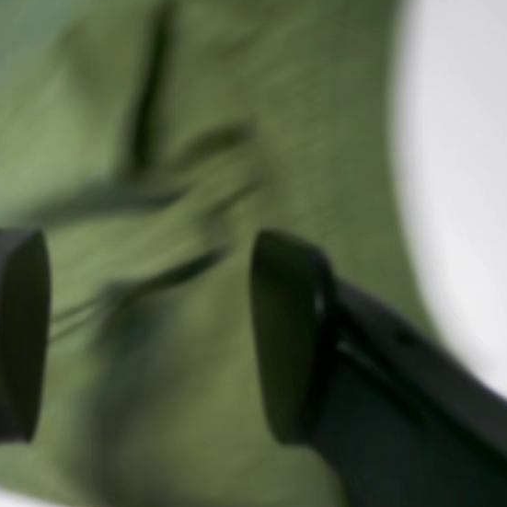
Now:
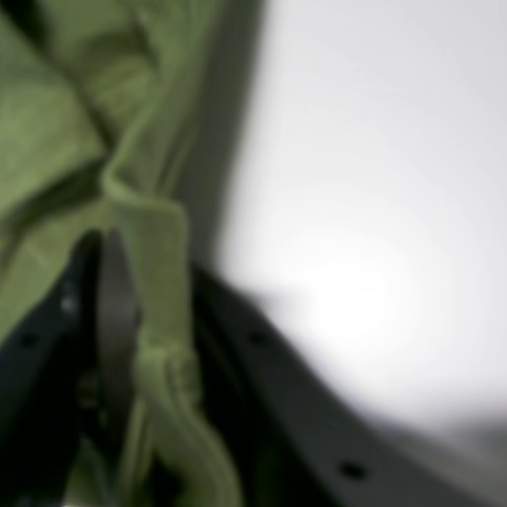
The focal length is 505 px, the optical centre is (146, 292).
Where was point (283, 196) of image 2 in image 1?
hidden
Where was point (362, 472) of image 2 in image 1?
on the gripper
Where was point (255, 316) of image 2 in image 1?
on the gripper
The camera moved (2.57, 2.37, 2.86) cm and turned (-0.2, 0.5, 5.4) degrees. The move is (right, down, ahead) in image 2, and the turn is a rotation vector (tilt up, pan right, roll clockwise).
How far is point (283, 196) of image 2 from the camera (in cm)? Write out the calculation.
Same point in image 1: hidden, so can't triangulate
Depth by eye ~ 11.8 cm
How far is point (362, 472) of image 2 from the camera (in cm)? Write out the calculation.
Same point in image 1: it moves with the camera, so can't triangulate
Depth by eye ~ 5.9 cm
